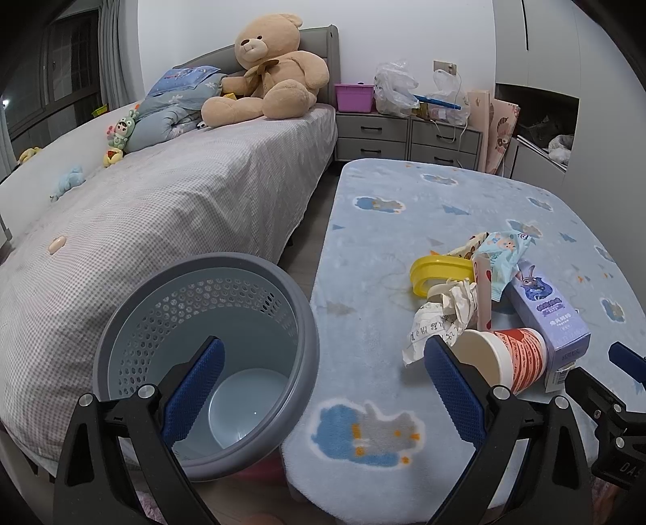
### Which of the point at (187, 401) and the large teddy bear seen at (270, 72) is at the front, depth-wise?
the point at (187, 401)

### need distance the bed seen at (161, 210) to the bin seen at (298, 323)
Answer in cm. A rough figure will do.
about 32 centimetres

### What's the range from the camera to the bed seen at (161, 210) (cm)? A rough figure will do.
about 34 centimetres

